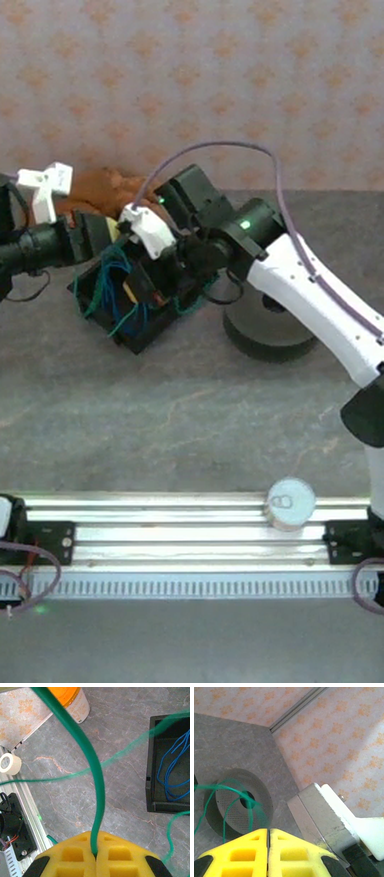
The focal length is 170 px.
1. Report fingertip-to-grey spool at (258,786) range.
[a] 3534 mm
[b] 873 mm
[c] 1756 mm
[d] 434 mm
[d] 434 mm
